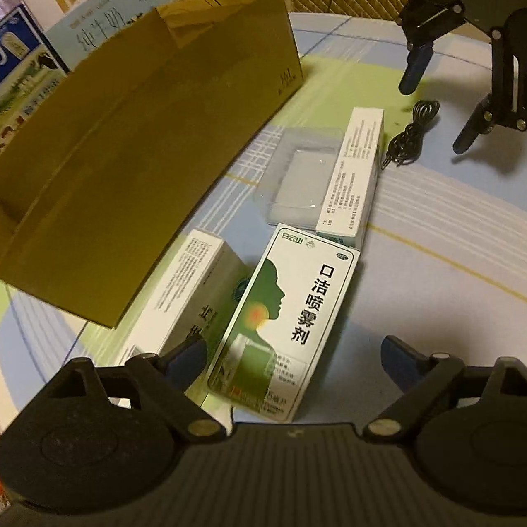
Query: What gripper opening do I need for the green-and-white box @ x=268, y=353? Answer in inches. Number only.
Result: 2.1
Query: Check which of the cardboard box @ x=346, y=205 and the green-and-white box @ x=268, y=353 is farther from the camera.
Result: cardboard box
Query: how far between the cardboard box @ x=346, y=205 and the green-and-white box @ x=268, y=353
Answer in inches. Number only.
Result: 4.0
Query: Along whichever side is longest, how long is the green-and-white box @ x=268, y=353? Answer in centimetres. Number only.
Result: 10.9
